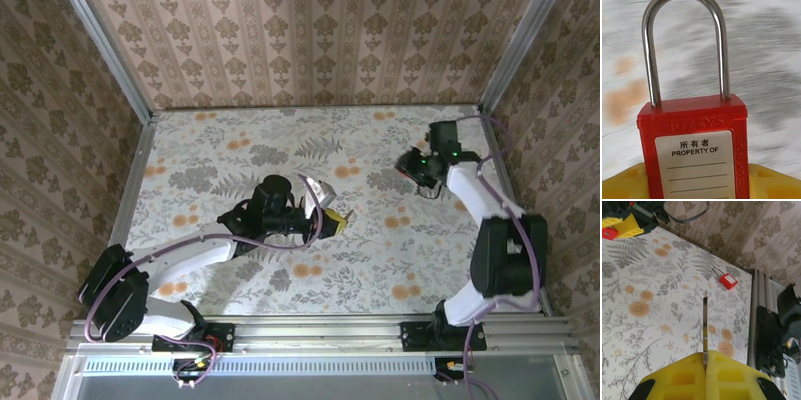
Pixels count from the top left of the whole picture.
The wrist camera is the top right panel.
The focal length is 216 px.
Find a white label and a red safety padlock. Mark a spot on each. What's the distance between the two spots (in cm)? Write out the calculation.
White label: at (695, 168), depth ≈ 8.0 cm
Red safety padlock: at (694, 155), depth ≈ 7.9 cm
Difference in the image plane ≈ 0.6 cm
Depth difference = 8.0 − 7.9 = 0.1 cm
Straight-line distance = √(difference in the image plane² + depth difference²) = √(0.6² + 0.1²) = 0.6 cm
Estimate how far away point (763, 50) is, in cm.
18.9
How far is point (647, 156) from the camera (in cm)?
7.9
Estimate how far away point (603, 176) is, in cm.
29.9
